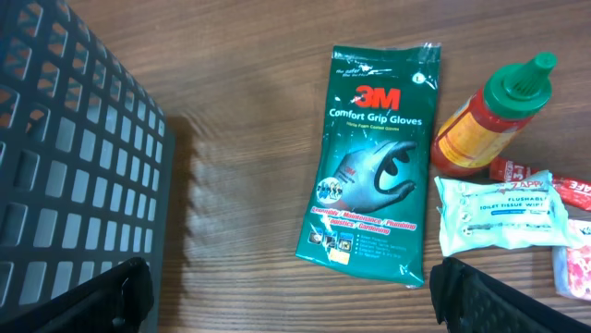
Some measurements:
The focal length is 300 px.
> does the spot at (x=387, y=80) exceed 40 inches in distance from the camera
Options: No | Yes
No
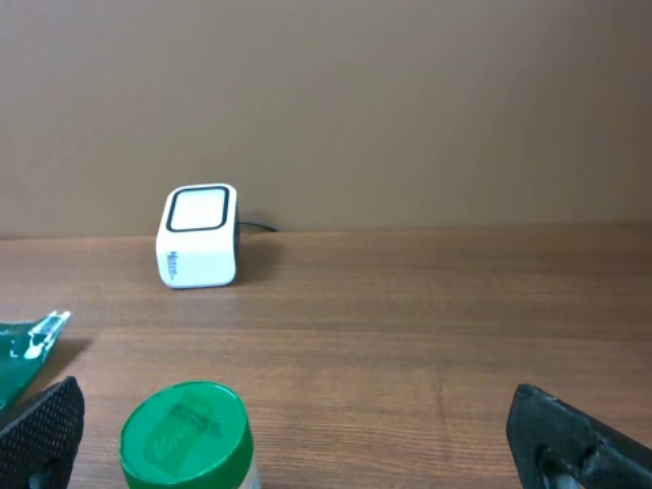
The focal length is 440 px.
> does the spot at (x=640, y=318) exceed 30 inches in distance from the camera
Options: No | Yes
No
